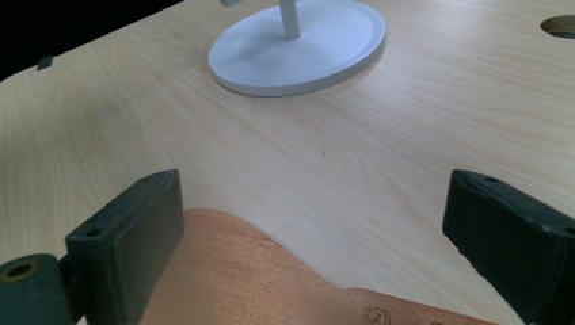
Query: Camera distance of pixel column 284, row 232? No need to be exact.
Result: 0.19 m
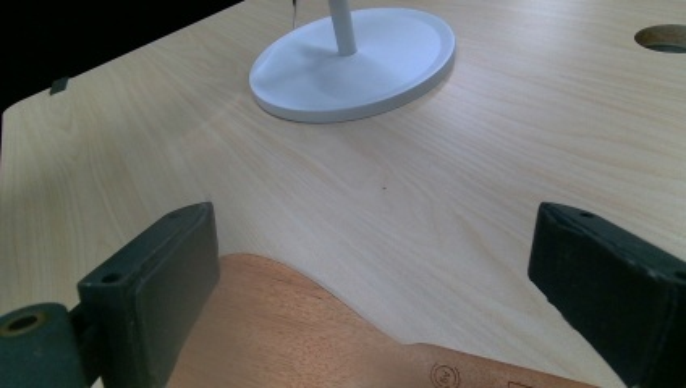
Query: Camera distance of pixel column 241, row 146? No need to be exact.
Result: 0.30 m
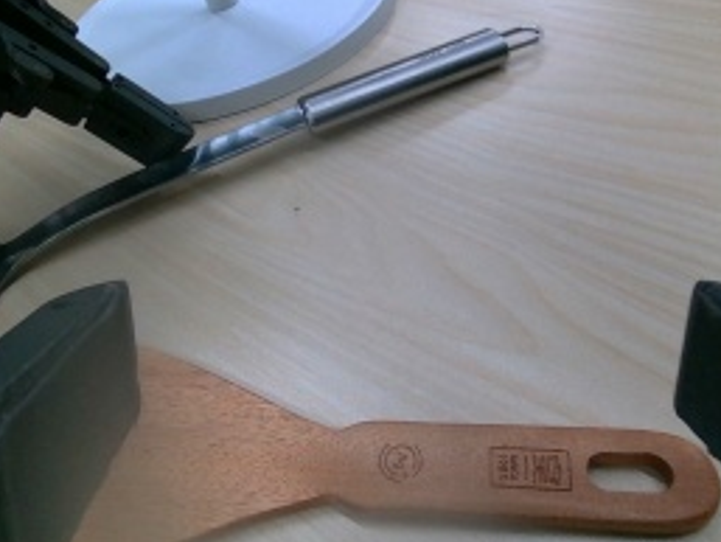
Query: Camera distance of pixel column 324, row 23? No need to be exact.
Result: 0.32 m
